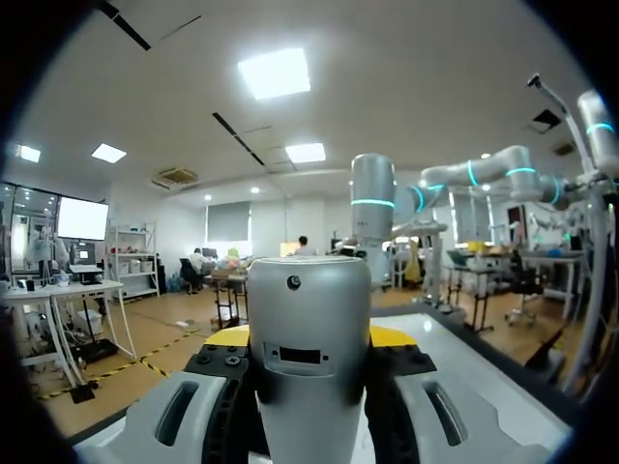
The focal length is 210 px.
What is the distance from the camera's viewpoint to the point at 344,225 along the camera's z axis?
5.049 metres

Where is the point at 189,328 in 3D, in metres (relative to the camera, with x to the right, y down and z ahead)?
(-1.655, 1.180, 2.153)

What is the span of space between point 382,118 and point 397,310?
8.172 feet

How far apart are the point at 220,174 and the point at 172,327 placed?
9.963ft

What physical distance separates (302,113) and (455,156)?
9.555ft

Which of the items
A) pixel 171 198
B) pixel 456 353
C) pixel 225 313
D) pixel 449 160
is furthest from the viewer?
pixel 171 198

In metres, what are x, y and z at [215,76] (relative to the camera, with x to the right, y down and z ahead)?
(-0.959, -1.570, 1.335)

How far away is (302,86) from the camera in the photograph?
1629 millimetres

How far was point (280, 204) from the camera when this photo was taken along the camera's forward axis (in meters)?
5.087

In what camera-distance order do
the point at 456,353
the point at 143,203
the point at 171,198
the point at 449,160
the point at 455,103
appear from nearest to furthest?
the point at 456,353 < the point at 455,103 < the point at 449,160 < the point at 143,203 < the point at 171,198

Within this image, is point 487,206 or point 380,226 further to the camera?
point 487,206

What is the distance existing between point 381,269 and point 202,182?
468.0 centimetres

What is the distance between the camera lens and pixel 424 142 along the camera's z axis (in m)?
2.719

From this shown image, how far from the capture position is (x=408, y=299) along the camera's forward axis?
324.1 centimetres

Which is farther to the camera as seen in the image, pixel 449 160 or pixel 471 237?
pixel 471 237

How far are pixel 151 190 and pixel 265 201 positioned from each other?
3.076 metres

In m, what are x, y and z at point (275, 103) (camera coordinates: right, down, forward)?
(-0.450, -1.552, 1.952)

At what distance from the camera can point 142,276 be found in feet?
11.209

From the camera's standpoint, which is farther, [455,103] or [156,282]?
[156,282]

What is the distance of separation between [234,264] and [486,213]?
17.887 ft

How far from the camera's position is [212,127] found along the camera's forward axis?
217.2 centimetres

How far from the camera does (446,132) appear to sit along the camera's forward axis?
2322 mm

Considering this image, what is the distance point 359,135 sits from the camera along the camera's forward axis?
2.725 m
